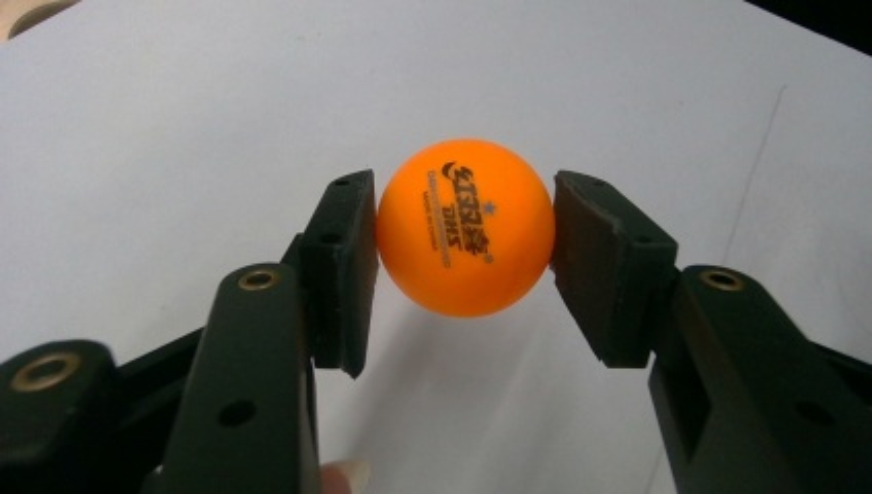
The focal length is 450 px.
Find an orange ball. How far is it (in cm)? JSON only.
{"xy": [463, 221], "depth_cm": 8.6}
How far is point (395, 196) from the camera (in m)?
0.094
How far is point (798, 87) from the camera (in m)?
0.241
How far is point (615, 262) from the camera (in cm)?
8.2
